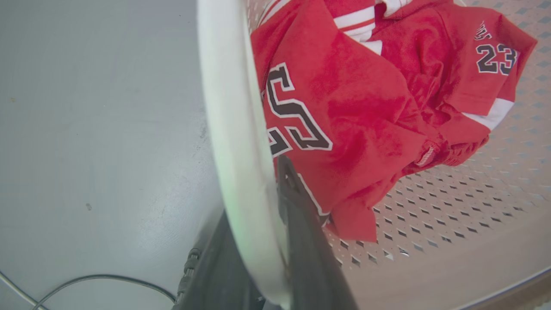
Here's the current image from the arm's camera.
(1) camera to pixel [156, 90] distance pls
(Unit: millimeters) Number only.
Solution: 385
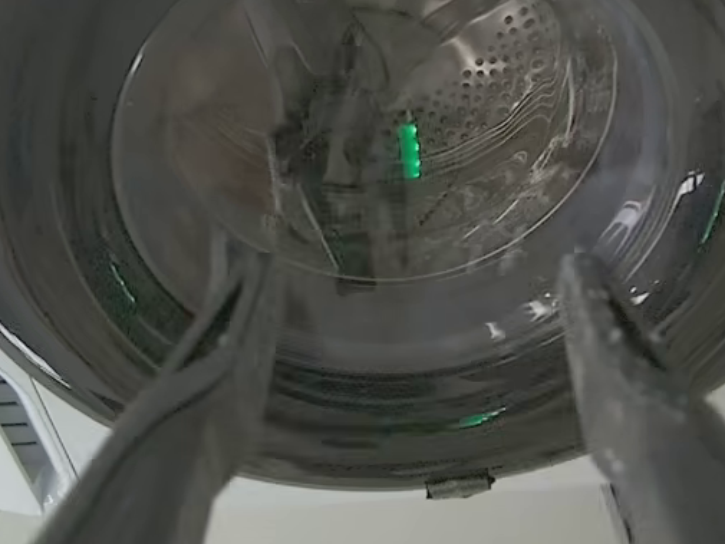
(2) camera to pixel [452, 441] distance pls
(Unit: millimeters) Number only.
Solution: 499
